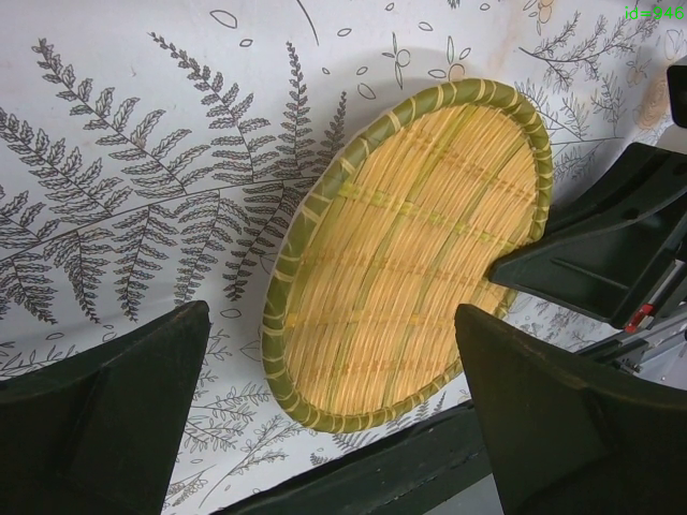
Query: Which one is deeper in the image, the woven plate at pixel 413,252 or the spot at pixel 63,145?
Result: The woven plate at pixel 413,252.
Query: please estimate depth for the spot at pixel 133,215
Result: Approx. 139mm.
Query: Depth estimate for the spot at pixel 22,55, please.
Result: Approx. 108mm.
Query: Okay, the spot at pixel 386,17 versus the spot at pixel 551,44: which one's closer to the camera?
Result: The spot at pixel 386,17.
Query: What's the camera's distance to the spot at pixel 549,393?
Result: Approx. 85mm.
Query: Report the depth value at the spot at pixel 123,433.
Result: Approx. 91mm.
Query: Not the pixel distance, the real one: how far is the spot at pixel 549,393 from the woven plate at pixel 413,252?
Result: Approx. 122mm.
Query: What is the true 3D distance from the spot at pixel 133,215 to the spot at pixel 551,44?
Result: Approx. 209mm.
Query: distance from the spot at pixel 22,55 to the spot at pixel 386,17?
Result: Approx. 117mm.
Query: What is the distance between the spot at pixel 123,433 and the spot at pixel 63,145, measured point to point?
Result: Approx. 84mm.
